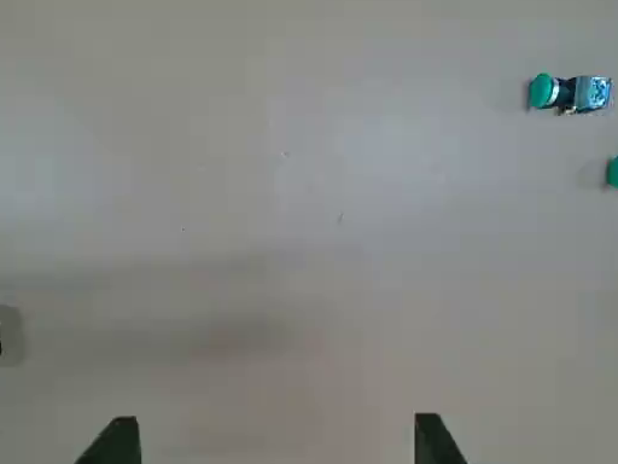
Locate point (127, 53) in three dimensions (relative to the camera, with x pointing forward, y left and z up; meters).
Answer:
(0.562, 0.216, 0.211)

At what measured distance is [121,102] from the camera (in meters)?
0.566

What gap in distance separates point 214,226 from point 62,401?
12.03 inches

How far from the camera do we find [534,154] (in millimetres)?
562

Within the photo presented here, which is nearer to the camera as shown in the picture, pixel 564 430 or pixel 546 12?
pixel 546 12

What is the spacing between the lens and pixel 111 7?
55.8 cm

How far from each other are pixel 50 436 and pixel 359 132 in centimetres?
55.7

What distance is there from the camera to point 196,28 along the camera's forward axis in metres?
0.559

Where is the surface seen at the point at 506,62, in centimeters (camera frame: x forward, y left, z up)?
(55.5, -23.1, 19.8)

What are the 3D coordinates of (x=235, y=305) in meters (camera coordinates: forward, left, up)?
(0.581, 0.091, -0.092)

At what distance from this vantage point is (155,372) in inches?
23.14

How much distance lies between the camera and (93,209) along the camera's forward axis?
0.575m

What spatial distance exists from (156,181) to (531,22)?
0.481 m

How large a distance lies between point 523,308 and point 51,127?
2.036 ft

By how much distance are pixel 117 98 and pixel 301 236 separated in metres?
0.276

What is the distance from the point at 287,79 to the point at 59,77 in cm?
27.4

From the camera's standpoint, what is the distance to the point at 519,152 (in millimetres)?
562

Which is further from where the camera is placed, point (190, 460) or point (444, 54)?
point (190, 460)

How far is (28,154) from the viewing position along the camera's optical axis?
22.49 inches

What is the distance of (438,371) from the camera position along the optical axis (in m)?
0.583
